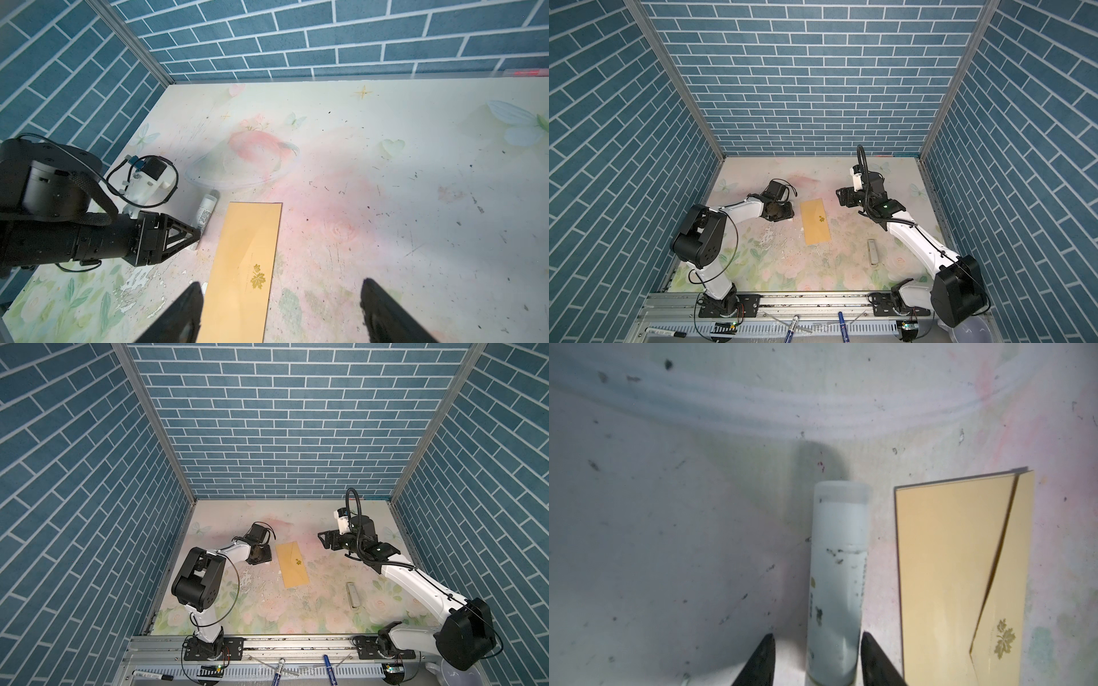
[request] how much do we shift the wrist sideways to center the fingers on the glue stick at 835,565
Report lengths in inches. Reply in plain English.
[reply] The left/right gap between the gripper fingers and the glue stick at 835,565 measures 0.3in right.
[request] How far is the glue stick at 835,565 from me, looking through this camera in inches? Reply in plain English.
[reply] From where the picture was taken, the glue stick at 835,565 is about 3.0in away.
